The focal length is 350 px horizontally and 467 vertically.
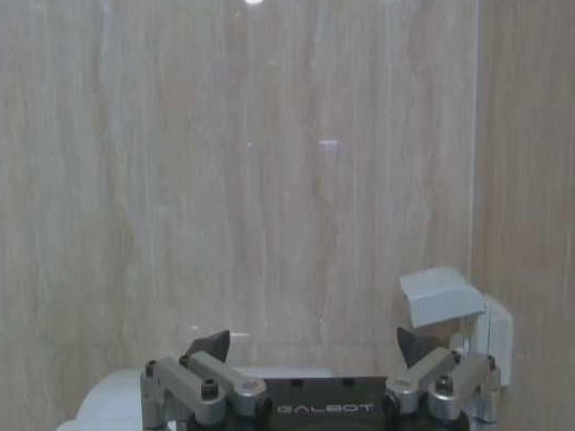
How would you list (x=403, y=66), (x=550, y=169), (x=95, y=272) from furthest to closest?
(x=95, y=272) > (x=403, y=66) > (x=550, y=169)

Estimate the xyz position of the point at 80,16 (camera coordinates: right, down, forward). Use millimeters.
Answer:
(-388, -279, 674)

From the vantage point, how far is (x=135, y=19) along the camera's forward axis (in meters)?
0.666

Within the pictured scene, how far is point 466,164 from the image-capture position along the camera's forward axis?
0.632 metres

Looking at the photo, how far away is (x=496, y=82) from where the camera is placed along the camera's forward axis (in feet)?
1.833

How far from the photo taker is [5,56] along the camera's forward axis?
690 mm

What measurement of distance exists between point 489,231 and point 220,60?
531 mm

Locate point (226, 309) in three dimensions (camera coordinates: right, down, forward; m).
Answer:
(-0.120, 0.140, 0.689)

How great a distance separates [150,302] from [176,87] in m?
0.319

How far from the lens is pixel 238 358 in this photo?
2.271ft

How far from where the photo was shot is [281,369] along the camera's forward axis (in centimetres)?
63.7

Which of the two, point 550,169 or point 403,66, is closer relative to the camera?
point 550,169

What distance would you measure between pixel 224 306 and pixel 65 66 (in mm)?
459

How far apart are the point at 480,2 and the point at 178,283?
2.259ft

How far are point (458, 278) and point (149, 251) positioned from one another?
569 millimetres

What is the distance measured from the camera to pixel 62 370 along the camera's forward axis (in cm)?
72.9

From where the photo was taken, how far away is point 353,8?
0.637 meters

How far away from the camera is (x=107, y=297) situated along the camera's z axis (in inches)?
27.93

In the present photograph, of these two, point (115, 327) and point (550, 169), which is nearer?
point (550, 169)

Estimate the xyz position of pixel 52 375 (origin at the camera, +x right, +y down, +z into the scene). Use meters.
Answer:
(-0.494, 0.252, 0.732)

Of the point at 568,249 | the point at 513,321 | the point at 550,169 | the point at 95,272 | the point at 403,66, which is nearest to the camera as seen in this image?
the point at 568,249

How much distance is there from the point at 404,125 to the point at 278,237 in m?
0.283

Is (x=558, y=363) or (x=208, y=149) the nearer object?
(x=558, y=363)
